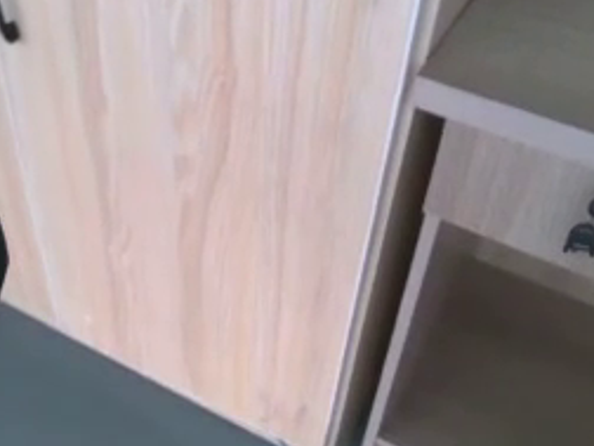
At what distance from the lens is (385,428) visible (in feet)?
3.235

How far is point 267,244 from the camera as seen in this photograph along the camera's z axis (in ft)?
2.570

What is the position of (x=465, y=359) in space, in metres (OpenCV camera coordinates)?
(0.229, 0.193, 1.078)

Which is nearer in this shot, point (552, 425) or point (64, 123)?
point (64, 123)

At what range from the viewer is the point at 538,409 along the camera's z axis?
3.396ft

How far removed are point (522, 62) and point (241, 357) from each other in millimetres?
495

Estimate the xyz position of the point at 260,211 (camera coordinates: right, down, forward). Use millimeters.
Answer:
(-38, -8, 759)

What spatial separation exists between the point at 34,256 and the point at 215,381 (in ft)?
0.972

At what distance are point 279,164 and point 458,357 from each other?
0.499 m

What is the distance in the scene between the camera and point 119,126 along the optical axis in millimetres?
771

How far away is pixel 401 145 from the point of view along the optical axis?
0.640 metres

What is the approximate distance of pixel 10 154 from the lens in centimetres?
88.9

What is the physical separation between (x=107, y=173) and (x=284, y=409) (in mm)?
375

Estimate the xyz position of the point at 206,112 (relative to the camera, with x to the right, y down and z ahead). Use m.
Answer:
(-0.085, -0.098, 0.708)

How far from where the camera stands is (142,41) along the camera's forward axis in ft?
2.255

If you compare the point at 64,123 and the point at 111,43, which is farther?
the point at 64,123

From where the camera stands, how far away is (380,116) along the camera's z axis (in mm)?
628

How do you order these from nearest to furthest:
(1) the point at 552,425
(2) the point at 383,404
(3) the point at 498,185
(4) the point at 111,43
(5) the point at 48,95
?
(3) the point at 498,185
(4) the point at 111,43
(5) the point at 48,95
(2) the point at 383,404
(1) the point at 552,425

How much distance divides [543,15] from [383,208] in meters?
0.204

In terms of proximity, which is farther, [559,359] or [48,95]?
[559,359]

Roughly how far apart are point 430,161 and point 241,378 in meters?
0.407

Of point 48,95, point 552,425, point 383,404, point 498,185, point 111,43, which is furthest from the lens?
point 552,425

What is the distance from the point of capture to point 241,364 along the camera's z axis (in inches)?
37.19
